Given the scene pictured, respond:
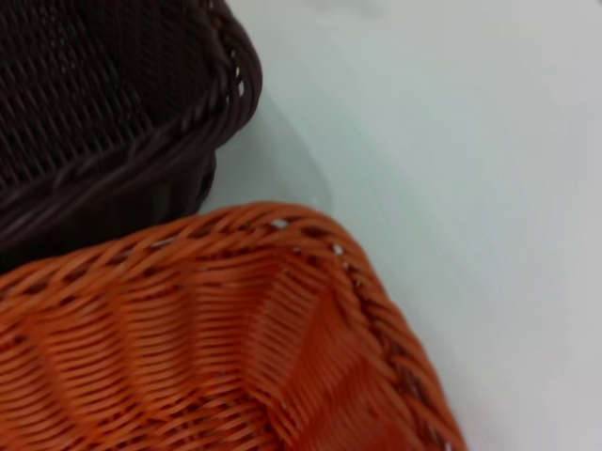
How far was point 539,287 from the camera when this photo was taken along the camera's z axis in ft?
1.105

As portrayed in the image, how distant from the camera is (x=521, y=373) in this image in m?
0.316

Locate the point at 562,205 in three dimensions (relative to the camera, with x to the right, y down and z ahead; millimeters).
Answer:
(160, -14, 360)

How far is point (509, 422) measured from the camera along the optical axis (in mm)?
305

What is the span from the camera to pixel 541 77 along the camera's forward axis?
402 millimetres

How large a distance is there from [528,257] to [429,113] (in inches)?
4.45

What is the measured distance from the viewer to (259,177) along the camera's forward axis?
0.348 meters

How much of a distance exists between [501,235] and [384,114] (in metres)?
0.108

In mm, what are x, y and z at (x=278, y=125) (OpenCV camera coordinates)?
(-18, -65, 364)

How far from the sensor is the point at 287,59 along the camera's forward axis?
15.16 inches

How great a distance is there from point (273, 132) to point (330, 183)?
50 millimetres

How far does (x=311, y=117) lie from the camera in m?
0.369

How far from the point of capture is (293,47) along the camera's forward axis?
39.0cm
